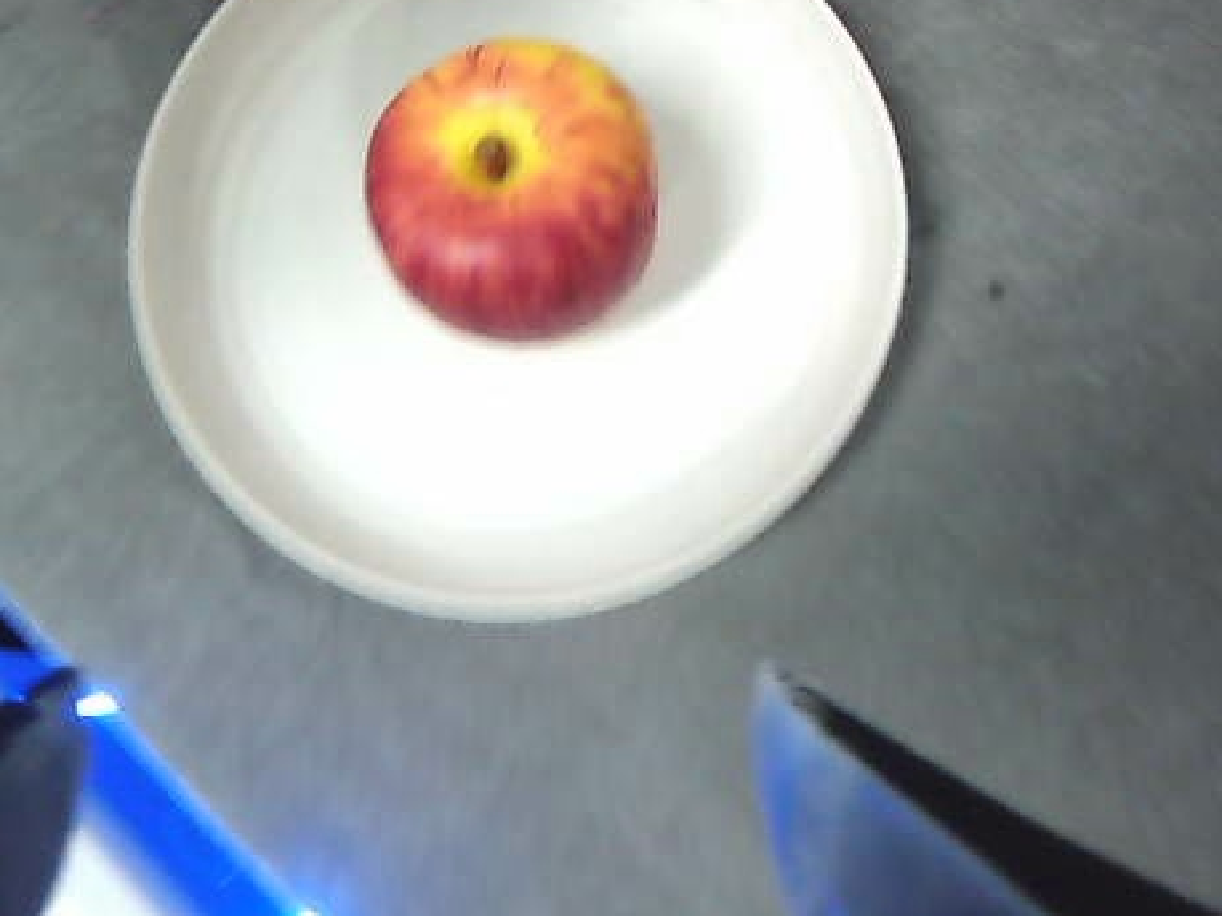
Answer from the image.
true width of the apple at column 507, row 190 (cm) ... 6.7
